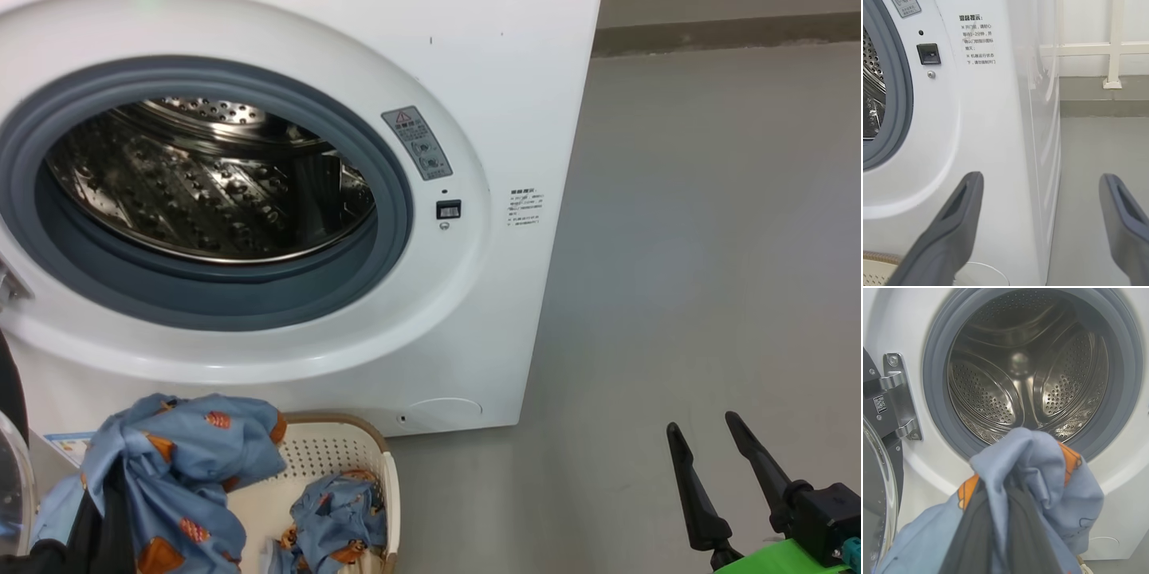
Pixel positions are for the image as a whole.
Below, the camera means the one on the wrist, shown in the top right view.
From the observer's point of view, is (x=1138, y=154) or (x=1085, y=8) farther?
(x=1085, y=8)

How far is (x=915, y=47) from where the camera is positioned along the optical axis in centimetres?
31.7

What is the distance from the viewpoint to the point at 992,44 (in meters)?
0.274

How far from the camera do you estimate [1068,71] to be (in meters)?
1.148

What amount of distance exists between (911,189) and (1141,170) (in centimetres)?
61.6

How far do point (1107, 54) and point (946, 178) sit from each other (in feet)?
2.954

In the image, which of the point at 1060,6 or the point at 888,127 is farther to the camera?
the point at 1060,6

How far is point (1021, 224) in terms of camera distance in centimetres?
40.4

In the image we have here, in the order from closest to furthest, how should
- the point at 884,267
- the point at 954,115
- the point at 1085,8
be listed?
the point at 954,115 < the point at 884,267 < the point at 1085,8

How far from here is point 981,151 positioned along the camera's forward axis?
1.144 ft

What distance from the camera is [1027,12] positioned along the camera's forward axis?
317 millimetres

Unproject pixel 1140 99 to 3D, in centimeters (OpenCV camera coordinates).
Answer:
(46.6, -14.9, 96.3)

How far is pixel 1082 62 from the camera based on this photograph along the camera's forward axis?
1106 mm

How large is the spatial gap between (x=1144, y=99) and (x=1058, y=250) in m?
0.624

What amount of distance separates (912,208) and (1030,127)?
0.698 feet

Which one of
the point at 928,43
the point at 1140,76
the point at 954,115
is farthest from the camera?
the point at 1140,76

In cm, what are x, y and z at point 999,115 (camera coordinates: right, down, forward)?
(-0.5, -2.9, 31.6)

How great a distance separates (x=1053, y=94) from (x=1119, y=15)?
54.9cm

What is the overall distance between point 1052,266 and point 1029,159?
0.338 meters

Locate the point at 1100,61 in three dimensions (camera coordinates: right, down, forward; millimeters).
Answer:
(367, -315, 1085)

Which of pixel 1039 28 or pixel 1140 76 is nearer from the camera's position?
pixel 1039 28

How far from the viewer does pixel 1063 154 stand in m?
0.897

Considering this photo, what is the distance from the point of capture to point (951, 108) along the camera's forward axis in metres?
0.346
